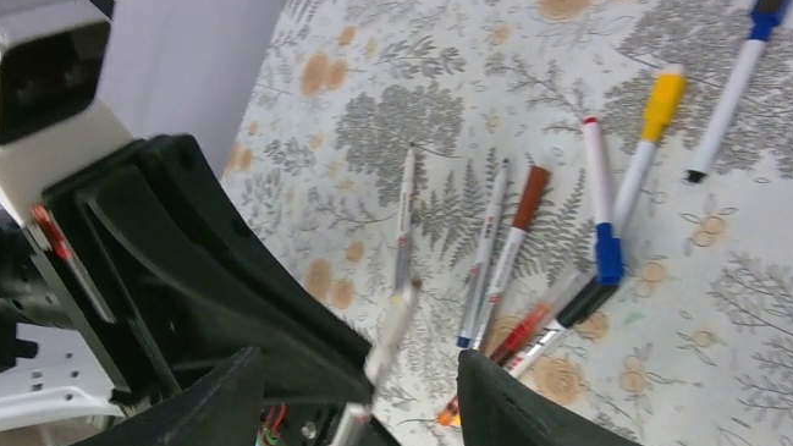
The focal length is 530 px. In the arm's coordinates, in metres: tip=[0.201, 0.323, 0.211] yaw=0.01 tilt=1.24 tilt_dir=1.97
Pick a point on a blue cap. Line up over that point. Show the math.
Blue cap: at (607, 244)
Where the gripper would land: (644, 373)
Error right in the image ≈ -0.004 m
Error up in the image ≈ 0.069 m
Image right, in the arm's axes = (cos(yaw), sin(yaw)) = (cos(0.01), sin(0.01)) = (1.000, 0.010)
Image up, in the arm's axes = (-sin(yaw), cos(yaw)) = (-0.010, 1.000)
Move = error right × image right + error up × image up = -0.004 × (1.000, 0.010) + 0.069 × (-0.010, 1.000) = (-0.005, 0.069) m
New position = tip + move = (0.201, 0.323) + (-0.005, 0.069) = (0.196, 0.392) m
Distance to move = √((-0.005)² + 0.069²) = 0.069 m
Lined up already (within 0.02 m)? 0.069 ≥ 0.02, so no
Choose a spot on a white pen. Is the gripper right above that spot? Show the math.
White pen: at (478, 273)
Where the gripper would land: (644, 373)
Error right in the image ≈ -0.101 m
Error up in the image ≈ 0.072 m
Image right, in the arm's axes = (cos(yaw), sin(yaw)) = (cos(0.01), sin(0.01)) = (1.000, 0.010)
Image up, in the arm's axes = (-sin(yaw), cos(yaw)) = (-0.010, 1.000)
Move = error right × image right + error up × image up = -0.101 × (1.000, 0.010) + 0.072 × (-0.010, 1.000) = (-0.102, 0.071) m
New position = tip + move = (0.201, 0.323) + (-0.102, 0.071) = (0.099, 0.394) m
Distance to move = √((-0.102)² + 0.071²) = 0.124 m
Lined up (within 0.02 m)? 0.124 ≥ 0.02, so no
